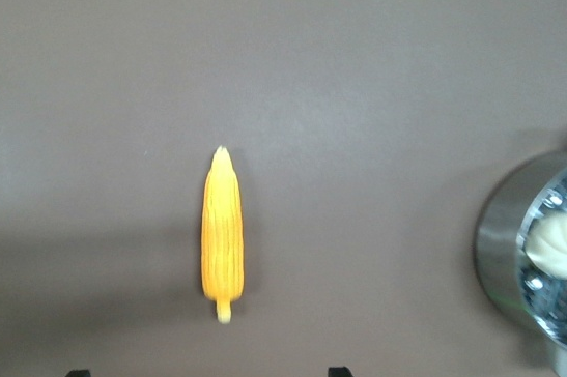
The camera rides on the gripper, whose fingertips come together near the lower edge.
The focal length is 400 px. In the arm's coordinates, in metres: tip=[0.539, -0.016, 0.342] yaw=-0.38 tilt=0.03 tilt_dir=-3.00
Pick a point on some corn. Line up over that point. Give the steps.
Corn: at (222, 237)
Spot straight below the gripper: (232, 245)
Offset right in the picture ≈ -0.011 m
Offset up in the picture ≈ 0.009 m
Picture right, in the arm's axes = (cos(yaw), sin(yaw)) = (cos(-0.38), sin(-0.38)) = (0.929, -0.371)
Picture up, in the arm's axes = (-sin(yaw), cos(yaw)) = (0.371, 0.929)
Move = offset right * picture right + offset up * picture up = -0.011 * (0.929, -0.371) + 0.009 * (0.371, 0.929) = (-0.007, 0.012) m
Target = tip + move = (0.539, -0.016) + (-0.007, 0.012) = (0.532, -0.004) m
Length of the move = sqrt((-0.007)^2 + 0.012^2) = 0.014 m
Already lined up (within 0.02 m)? 0.014 < 0.02, so yes
